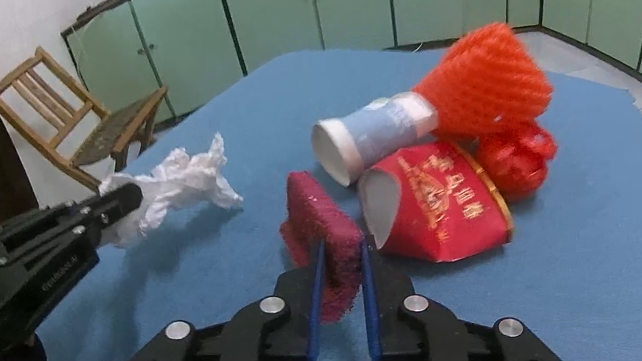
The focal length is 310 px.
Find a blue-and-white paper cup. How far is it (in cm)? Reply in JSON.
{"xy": [378, 135], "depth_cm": 20.8}
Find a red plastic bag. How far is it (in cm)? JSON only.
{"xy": [519, 165], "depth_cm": 17.9}
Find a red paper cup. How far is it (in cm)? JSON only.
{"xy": [438, 215], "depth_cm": 17.9}
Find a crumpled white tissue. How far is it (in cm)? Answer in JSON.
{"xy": [186, 185], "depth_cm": 18.5}
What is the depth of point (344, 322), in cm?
15.4
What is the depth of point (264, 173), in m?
0.268
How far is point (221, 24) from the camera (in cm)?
133.5
